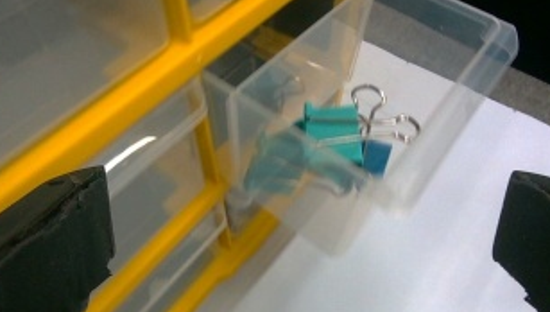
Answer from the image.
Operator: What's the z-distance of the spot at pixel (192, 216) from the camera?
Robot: roughly 8.3 in
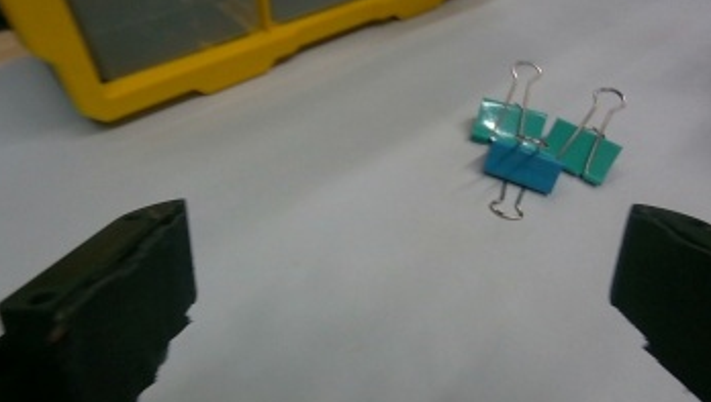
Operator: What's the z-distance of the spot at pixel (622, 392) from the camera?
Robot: roughly 7.3 in
